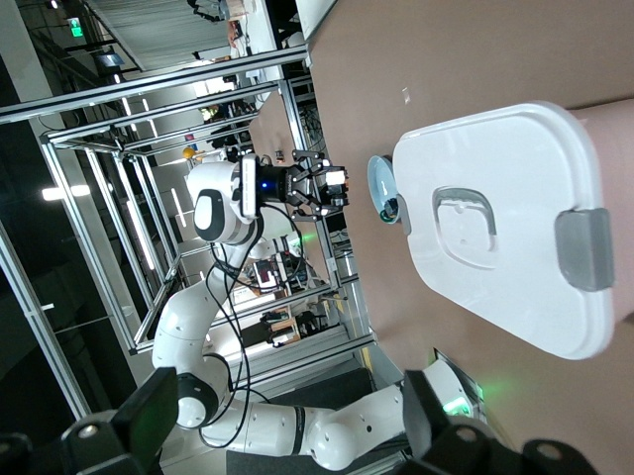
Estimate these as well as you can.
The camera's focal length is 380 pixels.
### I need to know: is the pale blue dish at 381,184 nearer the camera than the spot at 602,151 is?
No.

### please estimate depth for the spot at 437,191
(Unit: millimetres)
489 mm.

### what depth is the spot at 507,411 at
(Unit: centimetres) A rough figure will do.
78 cm.

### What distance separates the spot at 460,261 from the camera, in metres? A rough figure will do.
0.48 m.

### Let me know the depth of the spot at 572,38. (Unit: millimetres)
417 mm.

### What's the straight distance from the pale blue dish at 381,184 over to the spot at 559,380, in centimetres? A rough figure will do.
62 cm.

